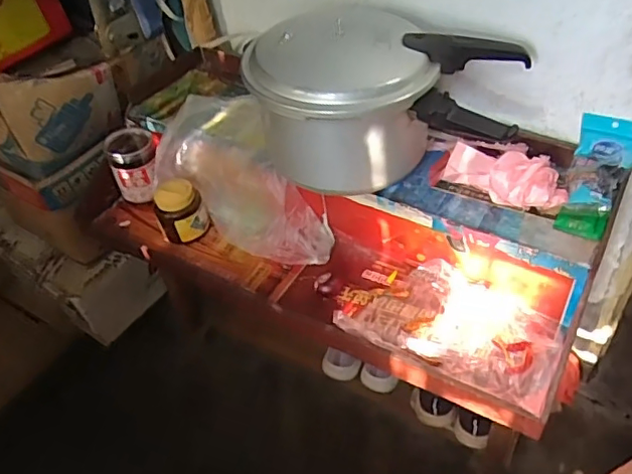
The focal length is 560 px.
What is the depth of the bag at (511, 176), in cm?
84.2
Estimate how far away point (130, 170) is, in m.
1.006
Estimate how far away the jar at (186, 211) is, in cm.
98.9
